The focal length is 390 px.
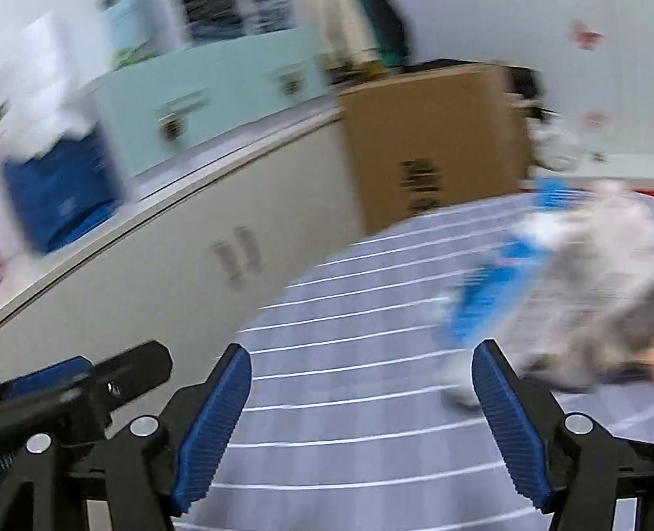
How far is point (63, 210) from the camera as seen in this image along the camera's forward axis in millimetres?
686

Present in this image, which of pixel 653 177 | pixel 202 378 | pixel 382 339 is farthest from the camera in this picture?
pixel 653 177

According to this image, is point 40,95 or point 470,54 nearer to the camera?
point 40,95

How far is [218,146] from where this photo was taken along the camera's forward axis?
36.64 inches

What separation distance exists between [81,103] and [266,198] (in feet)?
1.671

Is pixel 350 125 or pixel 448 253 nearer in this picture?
pixel 448 253

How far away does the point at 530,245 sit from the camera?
0.764 feet

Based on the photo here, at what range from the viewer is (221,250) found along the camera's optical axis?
2.805 ft

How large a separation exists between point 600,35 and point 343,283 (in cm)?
148.3

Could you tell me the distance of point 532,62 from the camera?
1256 millimetres

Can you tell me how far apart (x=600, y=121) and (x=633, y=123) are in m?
0.148

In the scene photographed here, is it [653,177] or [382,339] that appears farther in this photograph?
[653,177]

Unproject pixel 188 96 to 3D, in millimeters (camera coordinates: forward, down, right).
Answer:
(834, -397, -338)

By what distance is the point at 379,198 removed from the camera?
1.190 metres

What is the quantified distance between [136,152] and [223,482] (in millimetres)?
751

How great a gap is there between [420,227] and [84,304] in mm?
587

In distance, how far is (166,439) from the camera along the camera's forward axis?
7.4 cm

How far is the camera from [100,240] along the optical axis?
2.082 ft

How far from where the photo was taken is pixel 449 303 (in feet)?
1.050

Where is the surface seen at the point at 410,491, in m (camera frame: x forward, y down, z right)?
(0.186, 0.125, 0.043)

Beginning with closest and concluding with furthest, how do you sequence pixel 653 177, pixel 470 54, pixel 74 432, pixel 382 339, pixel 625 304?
pixel 74 432 → pixel 625 304 → pixel 382 339 → pixel 653 177 → pixel 470 54

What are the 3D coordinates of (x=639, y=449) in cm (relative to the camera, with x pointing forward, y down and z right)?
(6.1, 4.4, 7.0)

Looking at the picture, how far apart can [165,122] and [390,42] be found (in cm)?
83.5
